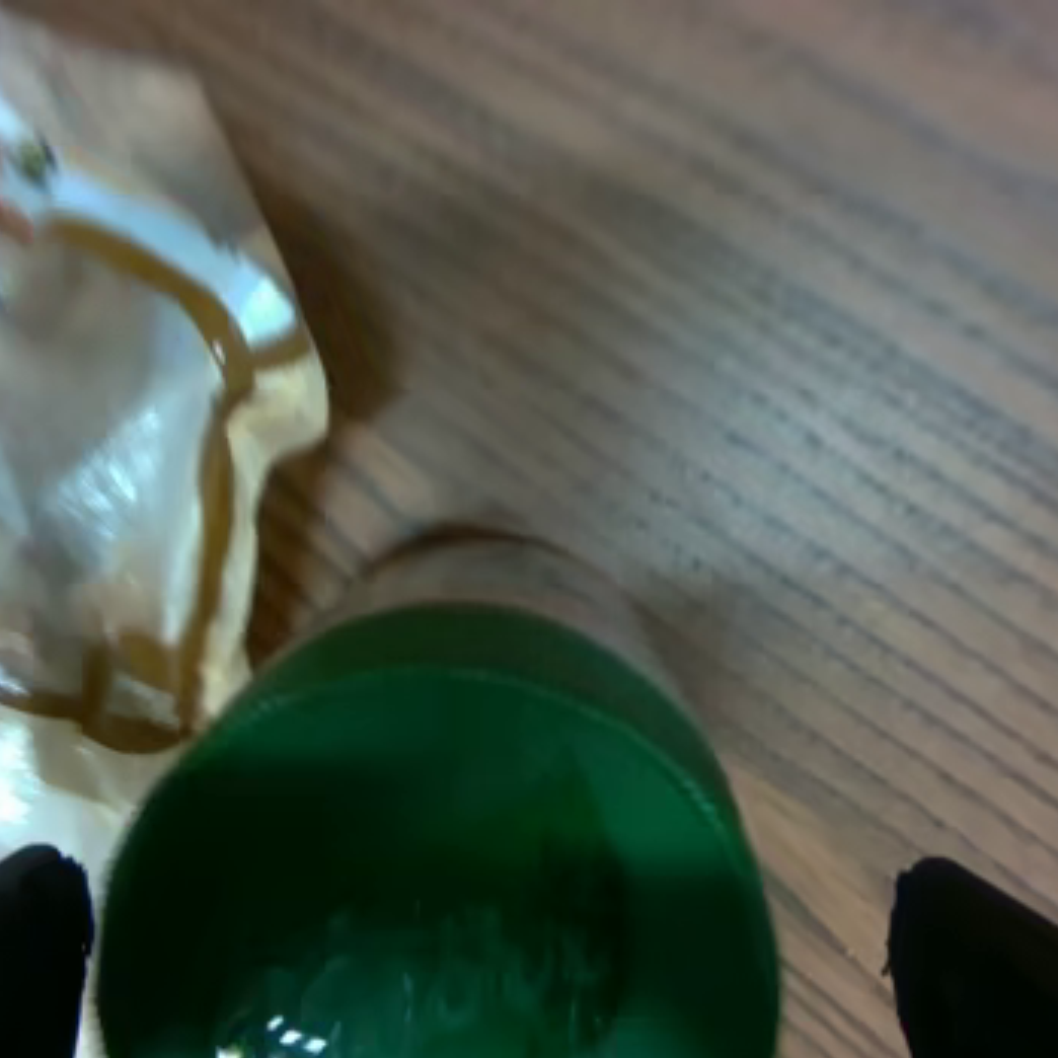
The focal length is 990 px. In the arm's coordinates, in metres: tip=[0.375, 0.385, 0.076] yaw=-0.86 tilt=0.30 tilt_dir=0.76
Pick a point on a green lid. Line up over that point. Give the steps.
Green lid: at (436, 892)
Spot straight below the gripper: (509, 905)
Gap right in the picture ≈ -0.006 m
Gap up in the picture ≈ 0.005 m
Picture right, in the arm's axes = (cos(yaw), sin(yaw)) = (cos(-0.86), sin(-0.86)) = (0.652, -0.758)
Picture up, in the arm's axes = (-sin(yaw), cos(yaw)) = (0.758, 0.652)
Move = gap right × picture right + gap up × picture up = -0.006 × (0.652, -0.758) + 0.005 × (0.758, 0.652) = (0.000, 0.008) m
New position = tip + move = (0.375, 0.385) + (0.000, 0.008) = (0.375, 0.393) m
Distance to move = √(0.000² + 0.008²) = 0.008 m
Lined up before moving (within 0.02 m)? 0.008 < 0.02, so yes
